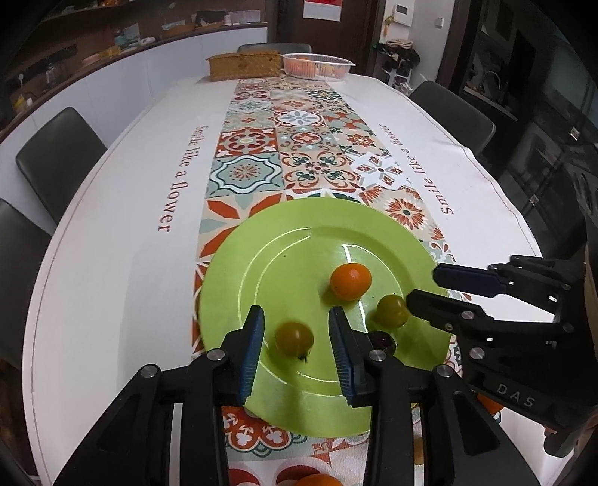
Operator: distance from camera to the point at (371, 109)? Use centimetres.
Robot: 48.3 centimetres
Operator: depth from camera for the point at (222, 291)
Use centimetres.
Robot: 17.9 centimetres
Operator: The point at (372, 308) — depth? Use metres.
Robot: 0.191 metres
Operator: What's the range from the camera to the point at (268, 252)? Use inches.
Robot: 8.3 inches
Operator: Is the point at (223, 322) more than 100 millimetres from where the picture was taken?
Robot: yes
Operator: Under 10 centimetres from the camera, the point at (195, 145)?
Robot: no
